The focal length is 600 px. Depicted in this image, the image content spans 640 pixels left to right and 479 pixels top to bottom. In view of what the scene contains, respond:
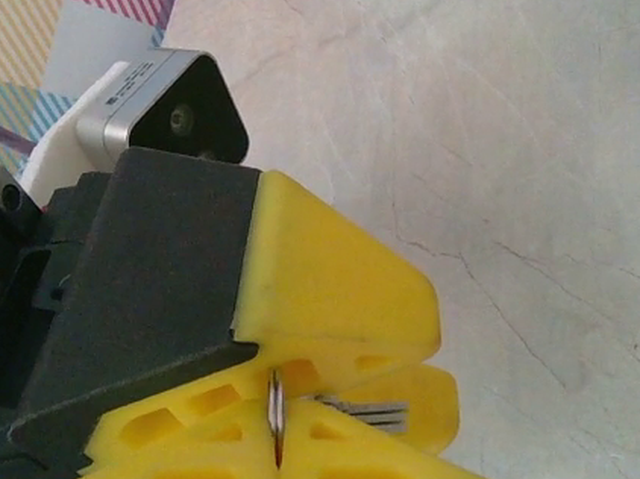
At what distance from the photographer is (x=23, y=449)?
87mm

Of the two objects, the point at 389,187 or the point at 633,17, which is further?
the point at 389,187

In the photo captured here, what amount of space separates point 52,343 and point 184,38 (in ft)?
1.374

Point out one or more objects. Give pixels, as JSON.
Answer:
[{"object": "key", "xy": [375, 416]}]

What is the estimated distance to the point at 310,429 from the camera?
0.270 ft

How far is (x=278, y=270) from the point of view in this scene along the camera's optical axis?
0.091 meters

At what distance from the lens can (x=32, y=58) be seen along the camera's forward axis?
502 mm

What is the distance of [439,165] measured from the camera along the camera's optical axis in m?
0.251

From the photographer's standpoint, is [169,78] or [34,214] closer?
[34,214]

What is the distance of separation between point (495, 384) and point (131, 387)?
166 millimetres

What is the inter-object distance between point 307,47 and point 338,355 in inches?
10.61

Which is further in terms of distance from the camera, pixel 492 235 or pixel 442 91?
pixel 442 91

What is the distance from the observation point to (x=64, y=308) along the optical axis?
93 millimetres

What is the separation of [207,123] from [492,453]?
151 millimetres

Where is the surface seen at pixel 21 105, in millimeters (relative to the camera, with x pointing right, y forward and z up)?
(-271, 515, 122)

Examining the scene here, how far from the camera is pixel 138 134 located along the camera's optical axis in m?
0.153

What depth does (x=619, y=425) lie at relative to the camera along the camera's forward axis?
18.8 centimetres

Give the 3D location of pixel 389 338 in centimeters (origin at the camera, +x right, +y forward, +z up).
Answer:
(1.1, 9.8, -1.6)
